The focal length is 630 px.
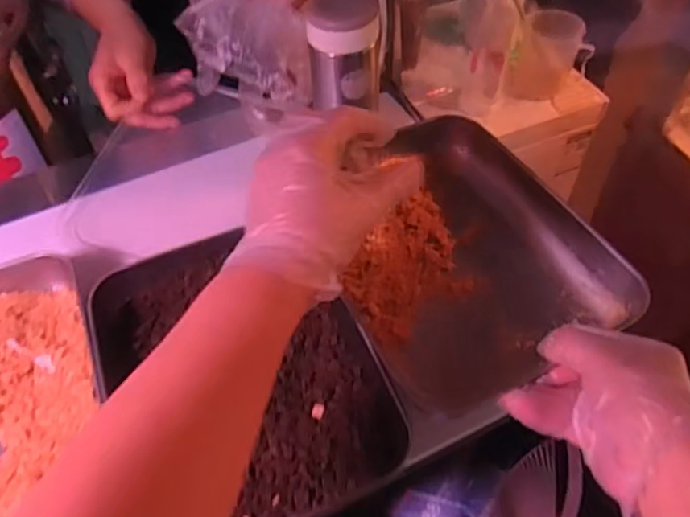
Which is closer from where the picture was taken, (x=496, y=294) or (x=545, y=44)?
(x=496, y=294)

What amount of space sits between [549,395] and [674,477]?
93 millimetres

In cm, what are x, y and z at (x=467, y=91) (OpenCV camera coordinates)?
(24.2, -33.1, 123.6)

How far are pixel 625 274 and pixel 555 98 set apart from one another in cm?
89.7

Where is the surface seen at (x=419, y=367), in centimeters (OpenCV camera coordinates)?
(5.5, 8.1, 46.5)

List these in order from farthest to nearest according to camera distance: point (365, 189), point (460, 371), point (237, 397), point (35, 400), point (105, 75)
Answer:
1. point (105, 75)
2. point (35, 400)
3. point (460, 371)
4. point (365, 189)
5. point (237, 397)

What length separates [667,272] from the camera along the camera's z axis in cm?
97.0

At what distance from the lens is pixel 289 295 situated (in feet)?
1.09

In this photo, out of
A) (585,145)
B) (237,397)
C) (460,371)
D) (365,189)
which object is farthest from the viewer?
(585,145)

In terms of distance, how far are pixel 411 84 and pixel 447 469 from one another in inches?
36.42

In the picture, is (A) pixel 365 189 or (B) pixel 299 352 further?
(B) pixel 299 352

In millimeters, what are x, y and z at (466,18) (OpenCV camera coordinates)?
(267, -529, 1371)

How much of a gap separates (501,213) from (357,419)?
0.718 ft

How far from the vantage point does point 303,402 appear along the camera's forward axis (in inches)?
19.46

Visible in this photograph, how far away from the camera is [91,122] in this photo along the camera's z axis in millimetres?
905

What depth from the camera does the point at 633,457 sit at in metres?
0.33

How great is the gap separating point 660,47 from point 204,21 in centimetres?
63.8

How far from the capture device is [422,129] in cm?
59.4

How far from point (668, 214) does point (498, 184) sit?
51.4 centimetres

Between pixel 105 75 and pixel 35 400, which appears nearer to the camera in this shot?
pixel 35 400

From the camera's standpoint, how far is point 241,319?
31.0 cm

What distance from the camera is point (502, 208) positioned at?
55.2cm

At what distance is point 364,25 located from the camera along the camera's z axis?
54.5cm
